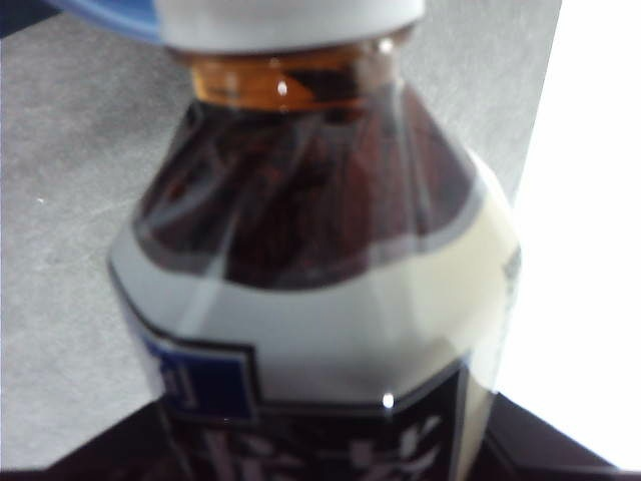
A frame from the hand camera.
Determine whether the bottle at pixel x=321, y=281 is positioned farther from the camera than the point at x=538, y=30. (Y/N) N
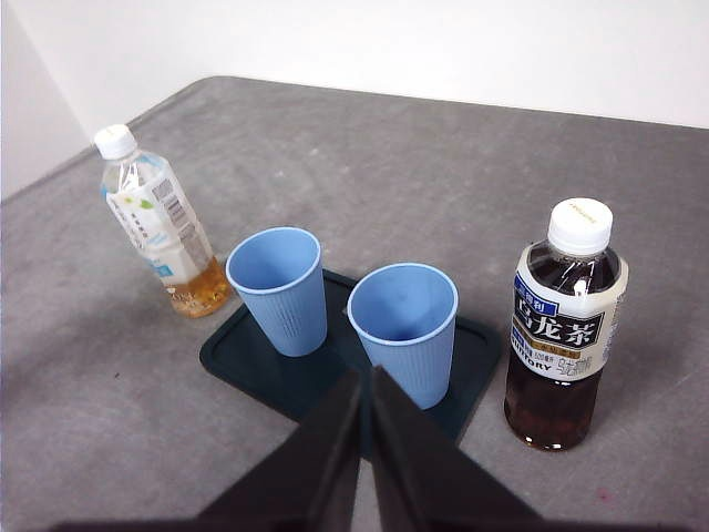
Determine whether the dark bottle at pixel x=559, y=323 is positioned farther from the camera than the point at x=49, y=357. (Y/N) N
